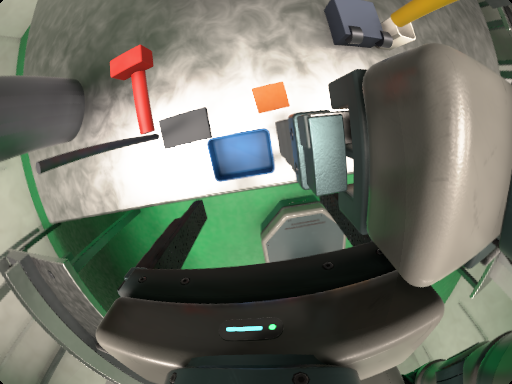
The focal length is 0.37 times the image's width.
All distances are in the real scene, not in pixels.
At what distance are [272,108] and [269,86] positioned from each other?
0.139 feet

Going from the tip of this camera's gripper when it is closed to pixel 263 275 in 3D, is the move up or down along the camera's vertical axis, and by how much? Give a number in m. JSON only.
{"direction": "down", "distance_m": 0.023}

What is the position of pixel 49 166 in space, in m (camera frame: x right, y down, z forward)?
(-0.192, -0.024, 0.102)

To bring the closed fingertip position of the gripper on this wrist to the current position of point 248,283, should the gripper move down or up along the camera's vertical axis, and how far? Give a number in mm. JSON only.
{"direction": "down", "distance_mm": 25}

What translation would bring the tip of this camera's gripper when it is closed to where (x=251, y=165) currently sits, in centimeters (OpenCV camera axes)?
(-1.4, -6.0, 15.4)

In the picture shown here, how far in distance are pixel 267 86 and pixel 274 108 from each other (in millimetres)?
44

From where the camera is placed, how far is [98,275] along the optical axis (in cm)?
169.2

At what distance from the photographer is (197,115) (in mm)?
321

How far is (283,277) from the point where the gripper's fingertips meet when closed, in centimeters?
14.4

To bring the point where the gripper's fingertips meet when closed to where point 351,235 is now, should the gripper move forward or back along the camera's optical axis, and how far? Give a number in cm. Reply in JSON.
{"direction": "back", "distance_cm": 8.6}

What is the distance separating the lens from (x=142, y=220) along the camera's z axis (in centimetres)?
138.2

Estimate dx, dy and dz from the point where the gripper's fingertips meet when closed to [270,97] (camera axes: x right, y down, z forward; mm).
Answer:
(21, -181, 110)

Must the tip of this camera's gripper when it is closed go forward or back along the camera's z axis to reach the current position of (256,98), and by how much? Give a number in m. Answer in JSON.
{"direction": "forward", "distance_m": 0.111}

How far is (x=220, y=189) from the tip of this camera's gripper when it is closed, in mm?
191

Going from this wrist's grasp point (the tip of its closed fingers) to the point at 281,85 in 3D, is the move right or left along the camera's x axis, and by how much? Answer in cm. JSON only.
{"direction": "right", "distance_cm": 4.1}

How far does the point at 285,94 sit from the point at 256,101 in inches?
2.16

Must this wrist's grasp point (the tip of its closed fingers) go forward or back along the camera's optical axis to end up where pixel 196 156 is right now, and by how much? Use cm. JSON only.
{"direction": "forward", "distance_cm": 15.1}

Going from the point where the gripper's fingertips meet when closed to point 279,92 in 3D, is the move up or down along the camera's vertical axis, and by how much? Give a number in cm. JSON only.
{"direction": "up", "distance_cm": 19.0}

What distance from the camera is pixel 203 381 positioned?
0.086ft

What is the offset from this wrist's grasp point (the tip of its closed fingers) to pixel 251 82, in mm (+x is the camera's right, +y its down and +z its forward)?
(-14, -209, 103)
